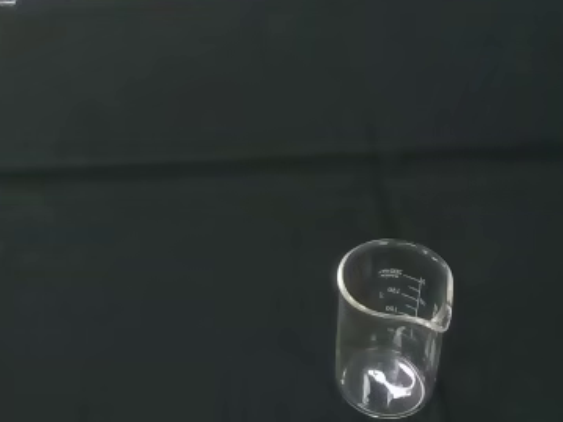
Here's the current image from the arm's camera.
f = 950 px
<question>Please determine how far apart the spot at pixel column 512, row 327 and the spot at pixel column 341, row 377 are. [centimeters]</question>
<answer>Around 14.0 centimetres</answer>
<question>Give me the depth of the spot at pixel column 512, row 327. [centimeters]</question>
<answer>Around 68.0 centimetres</answer>
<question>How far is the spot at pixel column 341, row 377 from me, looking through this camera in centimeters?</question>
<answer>Around 61.6 centimetres</answer>
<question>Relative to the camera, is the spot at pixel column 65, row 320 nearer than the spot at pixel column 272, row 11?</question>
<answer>Yep</answer>
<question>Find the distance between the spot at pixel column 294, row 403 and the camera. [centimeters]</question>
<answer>Around 62.1 centimetres</answer>
